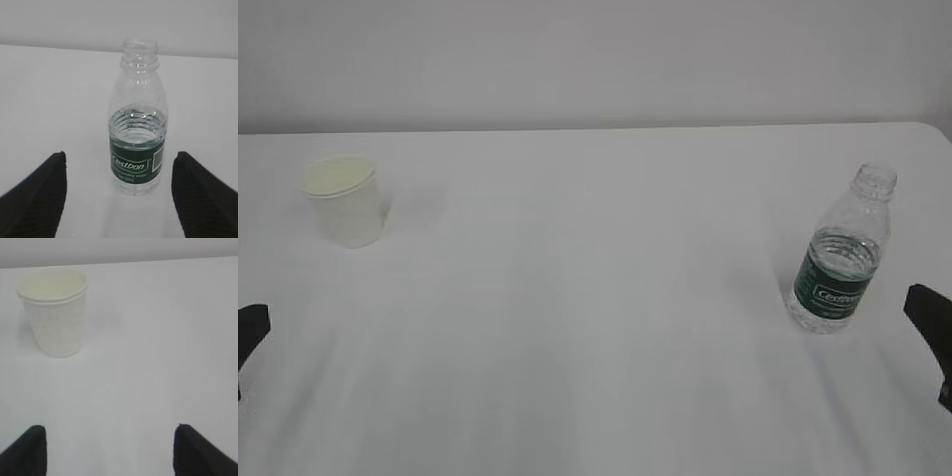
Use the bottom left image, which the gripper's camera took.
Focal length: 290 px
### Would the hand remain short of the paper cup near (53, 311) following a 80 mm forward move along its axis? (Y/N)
Y

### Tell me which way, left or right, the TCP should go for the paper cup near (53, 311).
left

